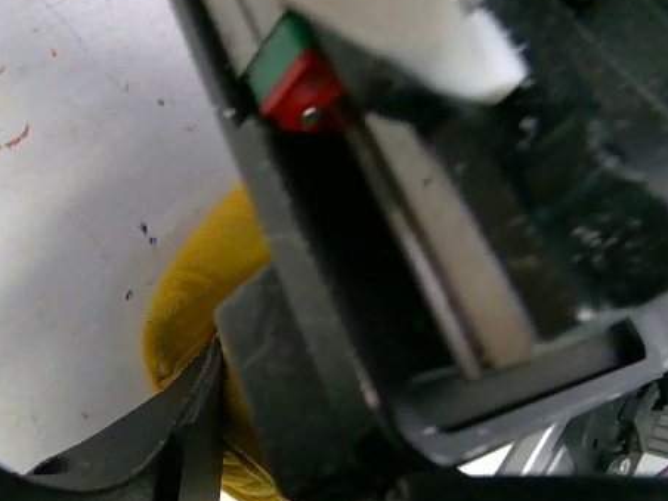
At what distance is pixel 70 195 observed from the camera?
0.131m

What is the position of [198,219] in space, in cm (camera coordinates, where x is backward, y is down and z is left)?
(-15.3, -0.8, 3.6)

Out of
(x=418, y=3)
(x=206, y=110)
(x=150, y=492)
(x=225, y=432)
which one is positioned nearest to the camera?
(x=418, y=3)

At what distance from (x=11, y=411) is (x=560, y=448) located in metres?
0.262

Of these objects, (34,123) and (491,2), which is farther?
(34,123)

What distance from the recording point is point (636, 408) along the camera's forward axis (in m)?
0.317

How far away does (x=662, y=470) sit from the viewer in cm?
38.8

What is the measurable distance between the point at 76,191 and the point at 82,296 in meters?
0.025

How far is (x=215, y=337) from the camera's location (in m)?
0.144

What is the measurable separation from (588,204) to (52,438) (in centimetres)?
13.0

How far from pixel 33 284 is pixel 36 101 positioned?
41 mm

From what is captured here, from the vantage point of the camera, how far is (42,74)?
12.6cm

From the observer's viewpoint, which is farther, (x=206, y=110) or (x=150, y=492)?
(x=206, y=110)

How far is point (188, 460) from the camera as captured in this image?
0.084 metres

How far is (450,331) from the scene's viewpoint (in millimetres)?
43

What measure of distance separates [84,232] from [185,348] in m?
0.037

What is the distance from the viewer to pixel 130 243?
0.461ft

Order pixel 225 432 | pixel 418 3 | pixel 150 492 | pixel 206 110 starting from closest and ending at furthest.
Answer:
pixel 418 3
pixel 150 492
pixel 225 432
pixel 206 110

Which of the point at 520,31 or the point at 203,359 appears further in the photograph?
the point at 203,359

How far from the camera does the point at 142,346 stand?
14.3 centimetres

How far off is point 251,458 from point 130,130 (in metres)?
0.083

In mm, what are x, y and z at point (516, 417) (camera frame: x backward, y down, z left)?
(-49, 14, -15)

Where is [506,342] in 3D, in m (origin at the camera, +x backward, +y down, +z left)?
(-0.040, 0.006, -0.012)
